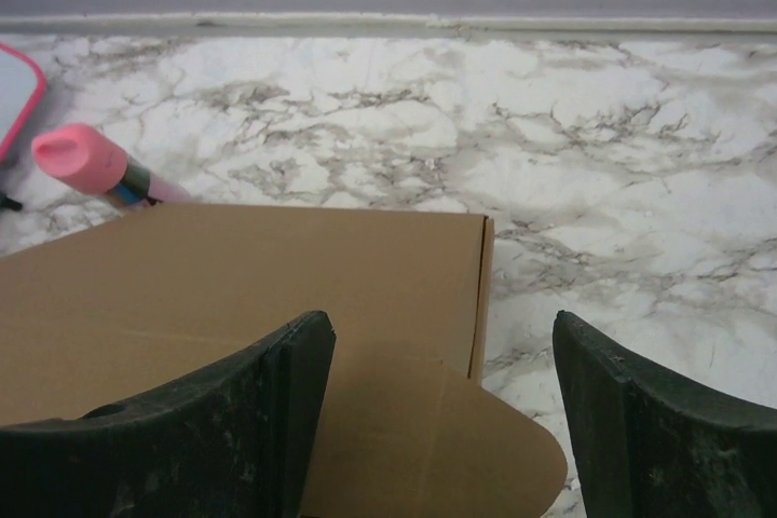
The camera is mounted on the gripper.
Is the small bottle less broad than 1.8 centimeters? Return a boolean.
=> false
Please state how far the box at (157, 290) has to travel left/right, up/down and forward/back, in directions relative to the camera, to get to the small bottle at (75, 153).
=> 10.1 centimeters left; 8.6 centimeters up; 7.2 centimeters forward
